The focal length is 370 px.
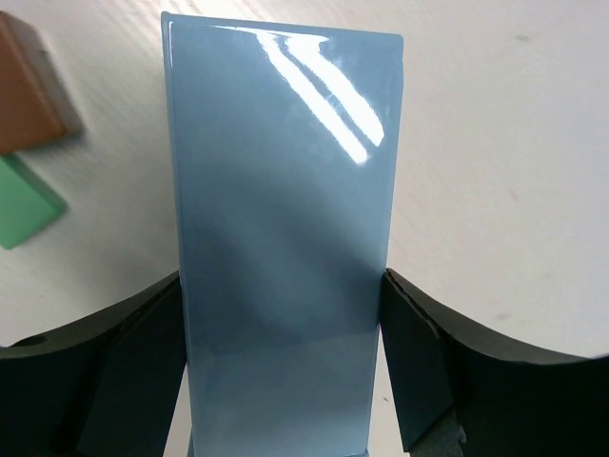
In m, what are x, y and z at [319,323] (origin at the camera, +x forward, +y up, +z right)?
(0.129, -0.031, 0.005)

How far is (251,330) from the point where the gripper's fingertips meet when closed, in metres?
0.032

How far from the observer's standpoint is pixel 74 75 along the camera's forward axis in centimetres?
16.3

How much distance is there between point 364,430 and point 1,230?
0.177 m

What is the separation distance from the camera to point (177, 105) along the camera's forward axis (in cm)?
9.9

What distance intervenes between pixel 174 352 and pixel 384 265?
76 millimetres

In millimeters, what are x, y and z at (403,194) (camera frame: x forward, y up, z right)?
(228, 24, 61)

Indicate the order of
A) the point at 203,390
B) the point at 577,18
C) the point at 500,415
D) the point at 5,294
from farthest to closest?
the point at 577,18, the point at 5,294, the point at 203,390, the point at 500,415

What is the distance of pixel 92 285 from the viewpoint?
193 mm

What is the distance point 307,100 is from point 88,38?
119 mm

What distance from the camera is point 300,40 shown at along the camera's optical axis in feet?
0.331

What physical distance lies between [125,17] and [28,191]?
0.087m

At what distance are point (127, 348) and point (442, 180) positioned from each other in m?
0.203

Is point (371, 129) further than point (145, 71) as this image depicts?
No

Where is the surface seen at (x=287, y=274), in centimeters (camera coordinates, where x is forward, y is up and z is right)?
(12.1, -1.3, -0.5)

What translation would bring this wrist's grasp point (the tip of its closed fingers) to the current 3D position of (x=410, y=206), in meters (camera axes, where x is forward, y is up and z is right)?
(0.083, 0.034, 0.072)

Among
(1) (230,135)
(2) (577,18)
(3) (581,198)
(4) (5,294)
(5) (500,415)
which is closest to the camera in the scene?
(5) (500,415)

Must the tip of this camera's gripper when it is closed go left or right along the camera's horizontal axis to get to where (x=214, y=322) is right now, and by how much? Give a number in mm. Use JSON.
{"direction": "left", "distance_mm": 23}

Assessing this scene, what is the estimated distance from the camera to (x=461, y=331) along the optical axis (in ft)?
0.276

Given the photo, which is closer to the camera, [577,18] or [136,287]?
[136,287]

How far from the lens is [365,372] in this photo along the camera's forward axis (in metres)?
0.139

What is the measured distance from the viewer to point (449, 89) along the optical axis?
215 millimetres

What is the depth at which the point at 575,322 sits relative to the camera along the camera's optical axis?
0.313 metres

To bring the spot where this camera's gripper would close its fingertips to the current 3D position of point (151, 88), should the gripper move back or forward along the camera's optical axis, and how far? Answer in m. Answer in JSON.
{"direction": "forward", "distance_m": 0.023}

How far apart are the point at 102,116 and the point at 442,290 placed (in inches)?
9.06

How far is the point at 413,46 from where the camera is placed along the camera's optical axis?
0.201m

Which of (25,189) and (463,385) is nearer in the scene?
(463,385)
